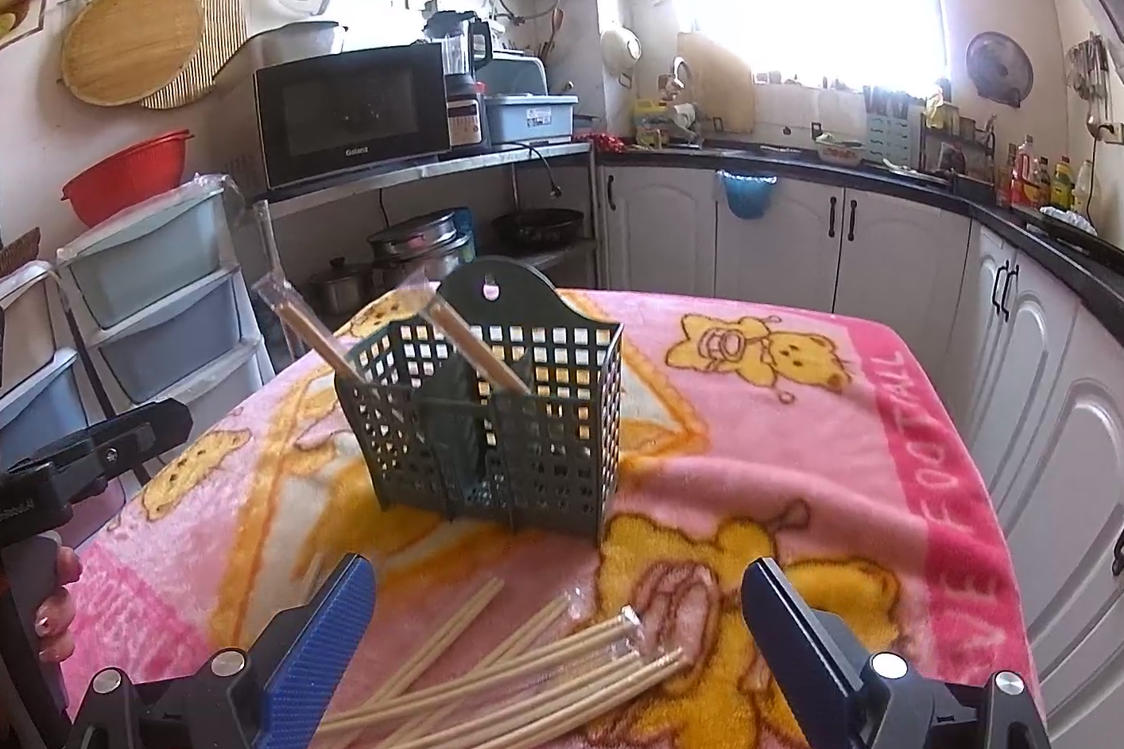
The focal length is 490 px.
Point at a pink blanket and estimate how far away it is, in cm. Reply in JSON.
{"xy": [799, 437], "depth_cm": 38.0}
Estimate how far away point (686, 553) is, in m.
0.296
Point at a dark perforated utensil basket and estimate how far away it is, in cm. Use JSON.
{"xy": [445, 444], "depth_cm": 30.4}
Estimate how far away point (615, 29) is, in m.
1.457
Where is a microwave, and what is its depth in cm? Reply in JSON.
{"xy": [300, 122], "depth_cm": 68.9}
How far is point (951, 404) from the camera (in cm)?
105.4
